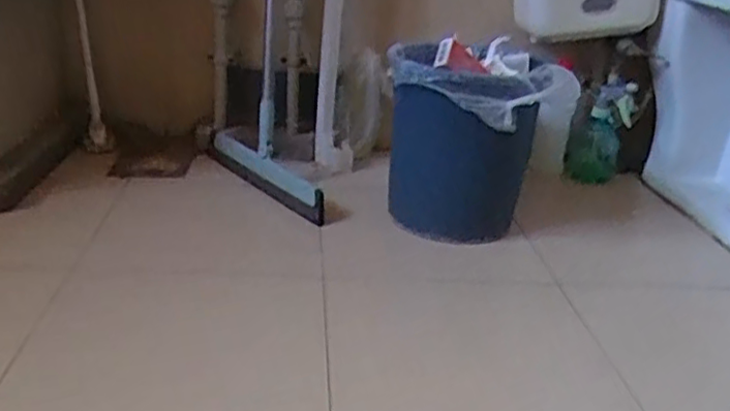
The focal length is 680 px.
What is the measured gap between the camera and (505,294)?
2.782 ft

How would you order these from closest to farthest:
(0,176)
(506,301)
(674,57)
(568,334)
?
(568,334) → (506,301) → (0,176) → (674,57)

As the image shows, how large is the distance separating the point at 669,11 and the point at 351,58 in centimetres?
49.7

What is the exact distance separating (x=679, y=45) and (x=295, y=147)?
0.639 m

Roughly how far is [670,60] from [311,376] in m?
0.783

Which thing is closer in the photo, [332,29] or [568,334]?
[568,334]

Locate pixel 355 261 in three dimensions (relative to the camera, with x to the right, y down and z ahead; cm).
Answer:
(-1.3, 7.5, 90.2)

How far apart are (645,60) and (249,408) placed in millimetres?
882

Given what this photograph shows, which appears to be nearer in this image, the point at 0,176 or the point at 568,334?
the point at 568,334

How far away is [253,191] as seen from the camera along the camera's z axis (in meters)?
1.063

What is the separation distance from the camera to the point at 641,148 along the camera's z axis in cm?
119.2

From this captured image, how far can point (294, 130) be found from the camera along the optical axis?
1298mm

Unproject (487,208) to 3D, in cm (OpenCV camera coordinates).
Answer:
(17.2, 0.4, 95.9)

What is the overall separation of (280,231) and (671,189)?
666mm

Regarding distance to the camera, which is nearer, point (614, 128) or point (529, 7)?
point (529, 7)

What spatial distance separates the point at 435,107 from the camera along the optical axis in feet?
2.891

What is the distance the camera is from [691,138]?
1133mm

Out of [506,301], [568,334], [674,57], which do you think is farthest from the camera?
[674,57]

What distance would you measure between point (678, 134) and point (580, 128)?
0.162 m

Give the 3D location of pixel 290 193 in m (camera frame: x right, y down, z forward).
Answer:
(-0.115, -0.018, 1.049)

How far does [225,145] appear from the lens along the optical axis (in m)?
1.162

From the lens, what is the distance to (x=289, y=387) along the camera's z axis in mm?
643

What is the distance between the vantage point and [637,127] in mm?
1173
